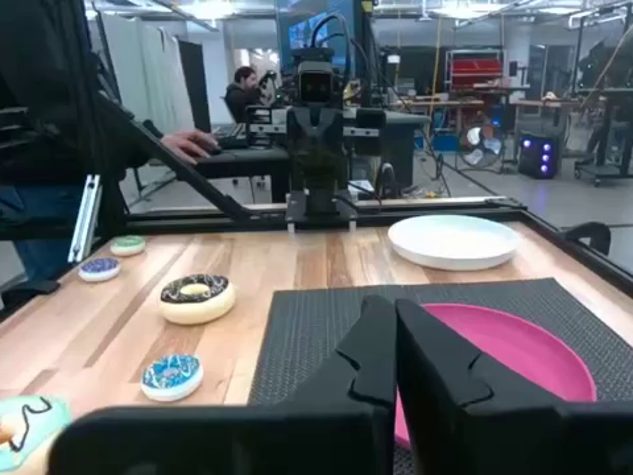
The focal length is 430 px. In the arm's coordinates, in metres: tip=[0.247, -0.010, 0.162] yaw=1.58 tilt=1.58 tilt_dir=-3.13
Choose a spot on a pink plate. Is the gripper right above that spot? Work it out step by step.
Pink plate: pixel (516, 342)
Where the gripper would land: below the picture
Gap right in the picture ≈ 0.146 m
Gap up in the picture ≈ 0.244 m
Picture right, in the arm's axes = (cos(yaw), sin(yaw)) = (cos(1.58), sin(1.58)) = (-0.009, 1.000)
Picture up, in the arm's axes = (-sin(yaw), cos(yaw)) = (-1.000, -0.009)
Move = gap right · picture right + gap up · picture up = 0.146 · (-0.009, 1.000) + 0.244 · (-1.000, -0.009) = (-0.245, 0.144) m
Target = tip + move = (0.247, -0.010) + (-0.245, 0.144) = (0.002, 0.134) m
Length of the move = √((-0.245)² + 0.144²) = 0.284 m
Lined up (within 0.02 m)? 0.284 ≥ 0.02, so no
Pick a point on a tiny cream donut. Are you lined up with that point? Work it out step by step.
Tiny cream donut: pixel (197, 297)
Where the gripper would land: below the picture
Gap right in the picture ≈ -0.171 m
Gap up in the picture ≈ 0.315 m
Picture right, in the arm's axes = (cos(yaw), sin(yaw)) = (cos(1.58), sin(1.58)) = (-0.009, 1.000)
Picture up, in the arm's axes = (-sin(yaw), cos(yaw)) = (-1.000, -0.009)
Move = gap right · picture right + gap up · picture up = -0.171 · (-0.009, 1.000) + 0.315 · (-1.000, -0.009) = (-0.313, -0.174) m
Target = tip + move = (0.247, -0.010) + (-0.313, -0.174) = (-0.066, -0.184) m
Length of the move = √((-0.313)² + (-0.174)²) = 0.358 m
Lined up (within 0.02 m)? 0.358 ≥ 0.02, so no
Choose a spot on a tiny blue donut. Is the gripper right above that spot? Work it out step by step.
Tiny blue donut: pixel (173, 375)
Where the gripper would land: below the picture
Gap right in the picture ≈ -0.153 m
Gap up in the picture ≈ 0.198 m
Picture right, in the arm's axes = (cos(yaw), sin(yaw)) = (cos(1.58), sin(1.58)) = (-0.009, 1.000)
Picture up, in the arm's axes = (-sin(yaw), cos(yaw)) = (-1.000, -0.009)
Move = gap right · picture right + gap up · picture up = -0.153 · (-0.009, 1.000) + 0.198 · (-1.000, -0.009) = (-0.197, -0.155) m
Target = tip + move = (0.247, -0.010) + (-0.197, -0.155) = (0.050, -0.165) m
Length of the move = √((-0.197)² + (-0.155)²) = 0.251 m
Lined up (within 0.02 m)? 0.251 ≥ 0.02, so no
